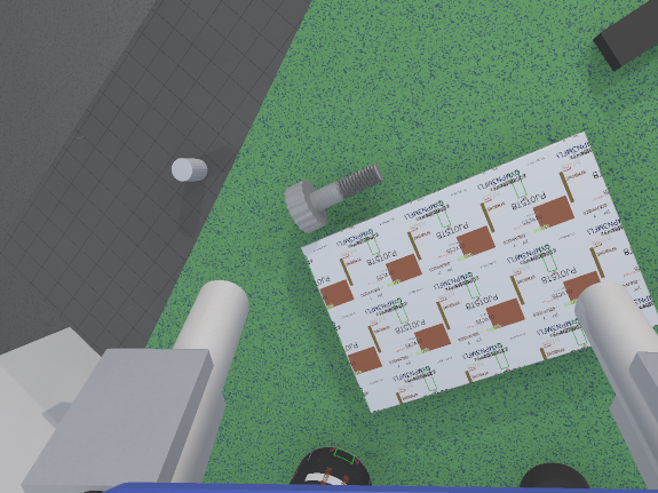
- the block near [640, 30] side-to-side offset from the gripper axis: 16.0 centimetres to the right.
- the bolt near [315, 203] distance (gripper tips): 20.9 centimetres.
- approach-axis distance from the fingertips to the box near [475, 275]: 14.7 centimetres.
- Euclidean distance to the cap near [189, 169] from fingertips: 27.6 centimetres.
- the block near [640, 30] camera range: 28.6 centimetres.
